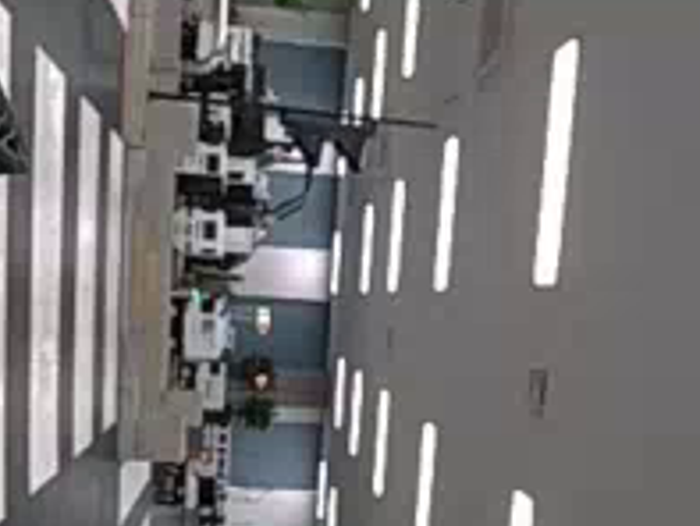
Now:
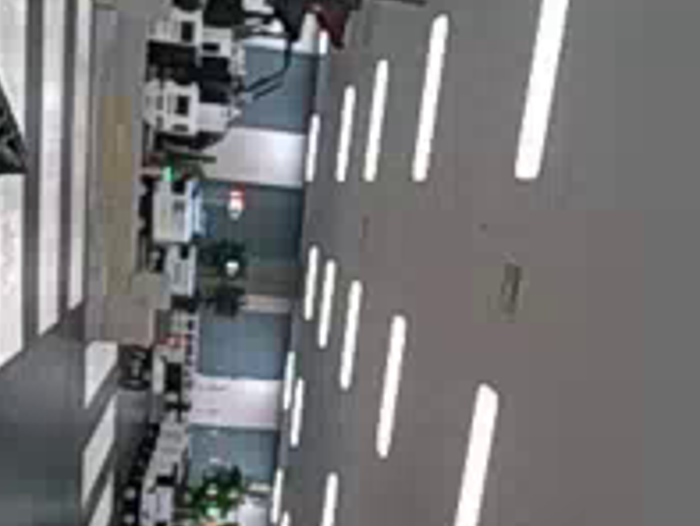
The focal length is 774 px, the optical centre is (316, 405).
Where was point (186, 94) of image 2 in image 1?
[213, 219]
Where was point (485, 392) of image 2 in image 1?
[519, 498]
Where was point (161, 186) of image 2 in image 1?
[191, 307]
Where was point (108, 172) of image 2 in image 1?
[139, 298]
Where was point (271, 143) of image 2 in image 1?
[296, 260]
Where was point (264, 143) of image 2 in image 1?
[290, 260]
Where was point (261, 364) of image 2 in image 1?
[293, 474]
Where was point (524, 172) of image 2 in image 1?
[542, 279]
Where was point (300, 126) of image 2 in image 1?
[323, 242]
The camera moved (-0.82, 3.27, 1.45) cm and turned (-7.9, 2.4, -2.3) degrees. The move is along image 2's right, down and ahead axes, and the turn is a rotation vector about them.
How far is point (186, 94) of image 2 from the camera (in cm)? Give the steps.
In image 1: (213, 219)
Lens distortion: small
With the camera's turn undone = (213, 219) rotated by (7.9, -2.4, 2.3) degrees = (185, 95)
Shift in x = 185 - 186 = -1 px, too small to triangulate
Estimated depth ~ 852.1 cm
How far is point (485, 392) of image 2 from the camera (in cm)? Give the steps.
In image 1: (519, 498)
Lens distortion: small
With the camera's turn undone = (519, 498) rotated by (7.9, -2.4, 2.3) degrees = (482, 398)
Shift in y = 398 - 392 = 6 px, too small to triangulate
Estimated depth ~ 445.8 cm
